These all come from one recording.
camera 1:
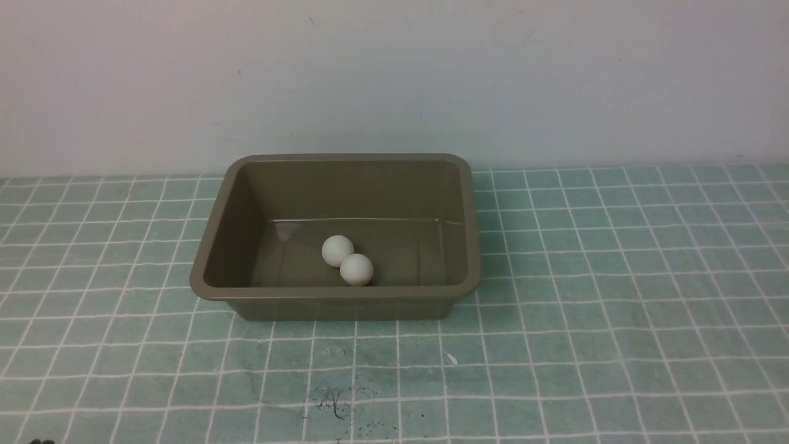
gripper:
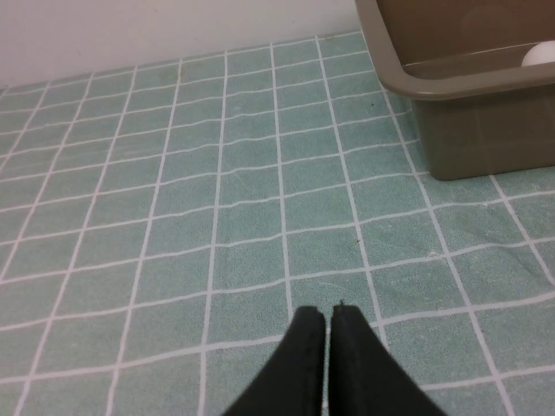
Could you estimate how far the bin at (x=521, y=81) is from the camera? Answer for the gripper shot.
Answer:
26.3 cm.
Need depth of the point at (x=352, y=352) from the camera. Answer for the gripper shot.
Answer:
9.1 cm.
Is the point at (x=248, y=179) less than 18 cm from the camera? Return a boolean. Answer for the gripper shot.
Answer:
False
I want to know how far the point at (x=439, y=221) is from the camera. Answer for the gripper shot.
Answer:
32.2 cm.
